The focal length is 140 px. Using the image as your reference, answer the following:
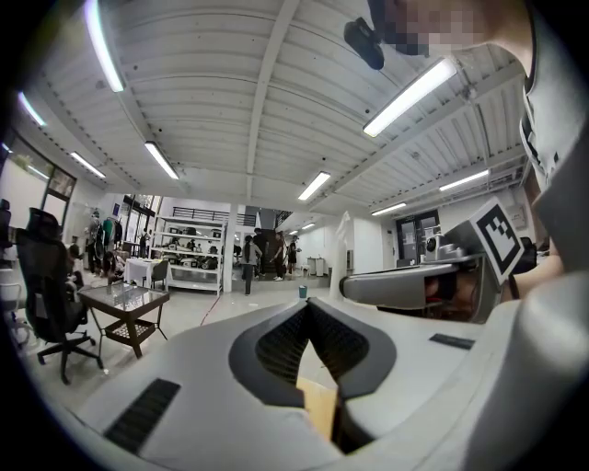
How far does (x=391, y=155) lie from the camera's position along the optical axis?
5.790 feet

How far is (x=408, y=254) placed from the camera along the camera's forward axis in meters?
3.881

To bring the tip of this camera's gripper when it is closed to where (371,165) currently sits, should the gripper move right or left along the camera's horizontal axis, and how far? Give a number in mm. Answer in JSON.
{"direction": "right", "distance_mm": 1154}

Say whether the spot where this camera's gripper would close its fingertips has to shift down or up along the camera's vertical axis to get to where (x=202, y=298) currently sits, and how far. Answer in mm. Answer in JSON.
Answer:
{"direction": "down", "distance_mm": 1306}

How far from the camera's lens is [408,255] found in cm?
388.0

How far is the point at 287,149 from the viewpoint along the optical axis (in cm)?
203.7

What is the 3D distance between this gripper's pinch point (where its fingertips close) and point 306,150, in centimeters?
239.3

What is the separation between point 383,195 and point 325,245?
7.698 ft

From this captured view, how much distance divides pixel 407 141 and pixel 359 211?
270.8cm

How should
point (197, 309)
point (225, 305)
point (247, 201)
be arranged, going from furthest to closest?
point (247, 201)
point (225, 305)
point (197, 309)

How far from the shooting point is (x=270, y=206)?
3.966 m

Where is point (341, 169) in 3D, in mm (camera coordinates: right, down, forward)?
(758, -1215, 2525)

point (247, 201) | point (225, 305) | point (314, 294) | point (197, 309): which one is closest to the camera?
point (197, 309)

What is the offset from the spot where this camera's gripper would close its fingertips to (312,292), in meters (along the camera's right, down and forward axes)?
(0.243, 1.568, 3.408)

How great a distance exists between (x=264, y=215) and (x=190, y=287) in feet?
10.989

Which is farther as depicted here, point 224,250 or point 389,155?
point 224,250

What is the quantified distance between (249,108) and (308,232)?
4.079m

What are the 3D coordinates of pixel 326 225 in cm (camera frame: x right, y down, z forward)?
(79.9, -20.1, 471.4)

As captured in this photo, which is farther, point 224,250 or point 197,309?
point 224,250

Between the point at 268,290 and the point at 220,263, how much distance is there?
144.4 cm

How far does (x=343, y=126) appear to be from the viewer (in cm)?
156.3

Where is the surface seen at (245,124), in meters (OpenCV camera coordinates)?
(-0.783, -1.453, 1.517)

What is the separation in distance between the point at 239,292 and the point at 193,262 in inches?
52.39

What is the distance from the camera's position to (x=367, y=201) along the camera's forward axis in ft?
12.682

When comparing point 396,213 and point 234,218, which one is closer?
point 234,218

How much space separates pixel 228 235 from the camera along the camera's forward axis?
11.341 feet

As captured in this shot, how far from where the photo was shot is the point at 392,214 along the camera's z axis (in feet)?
13.773
